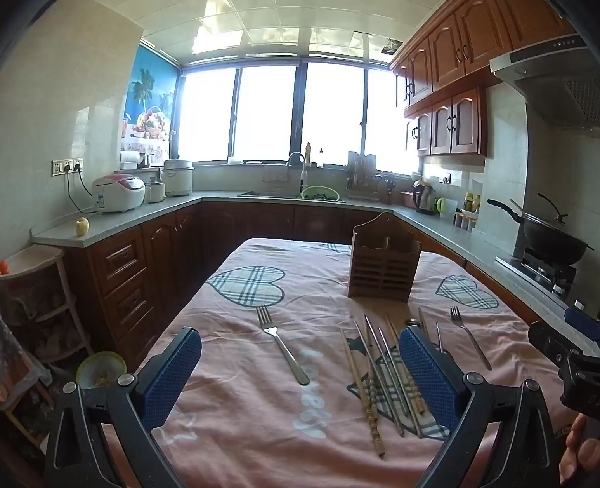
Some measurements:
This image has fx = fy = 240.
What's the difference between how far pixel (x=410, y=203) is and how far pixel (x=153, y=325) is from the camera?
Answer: about 0.94 metres
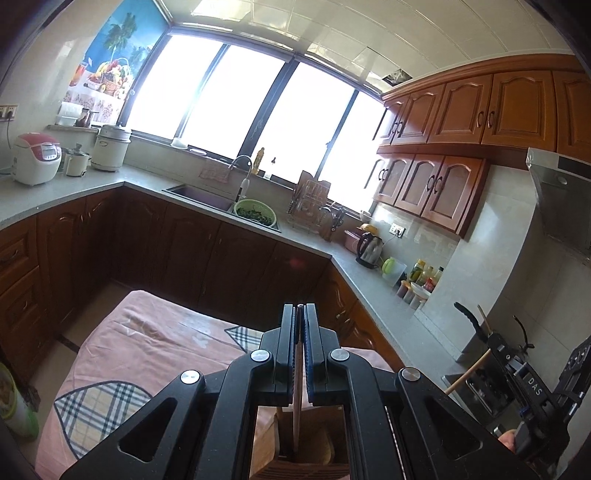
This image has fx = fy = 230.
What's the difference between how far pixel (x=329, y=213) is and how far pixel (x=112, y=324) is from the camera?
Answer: about 1.66 metres
